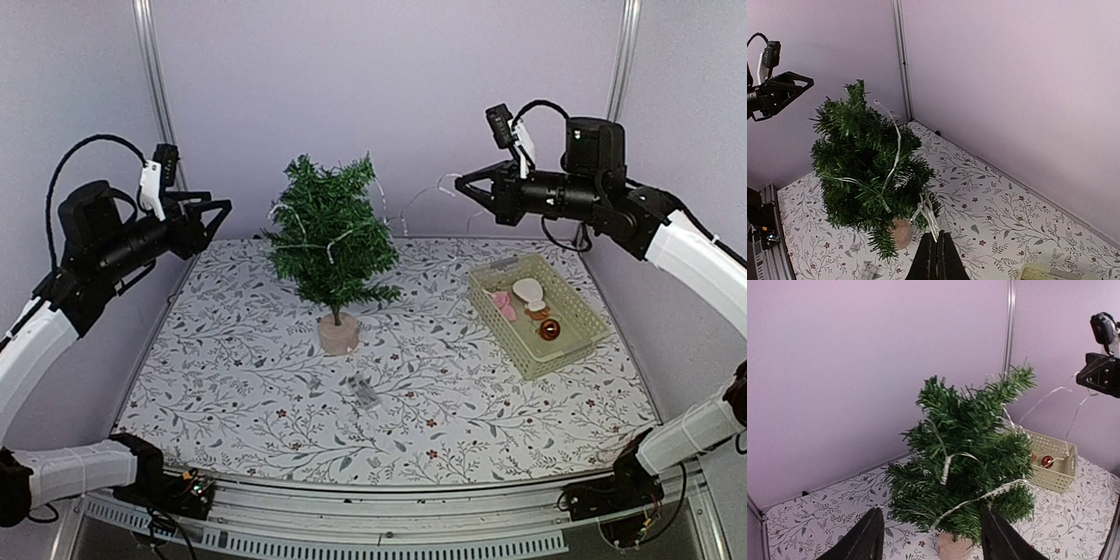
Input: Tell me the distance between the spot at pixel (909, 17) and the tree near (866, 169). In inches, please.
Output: 25.8 inches
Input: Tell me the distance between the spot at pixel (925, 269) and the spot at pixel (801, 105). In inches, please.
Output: 30.5 inches
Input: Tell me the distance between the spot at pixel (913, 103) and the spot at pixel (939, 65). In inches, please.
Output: 11.7 inches
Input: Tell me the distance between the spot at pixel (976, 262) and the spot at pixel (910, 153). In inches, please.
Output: 13.1 inches
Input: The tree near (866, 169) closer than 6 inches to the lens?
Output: no
